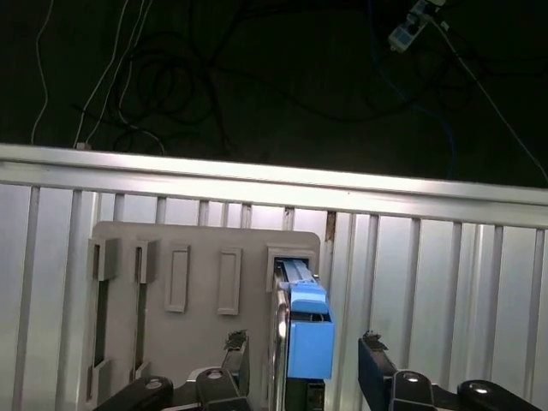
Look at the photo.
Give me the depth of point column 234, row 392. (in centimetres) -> 9.5
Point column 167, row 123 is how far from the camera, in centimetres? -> 115.9
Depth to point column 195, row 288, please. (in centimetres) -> 30.5
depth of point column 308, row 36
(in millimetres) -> 1156
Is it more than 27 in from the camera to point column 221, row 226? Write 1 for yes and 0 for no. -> 0
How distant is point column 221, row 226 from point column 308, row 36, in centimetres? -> 105.4
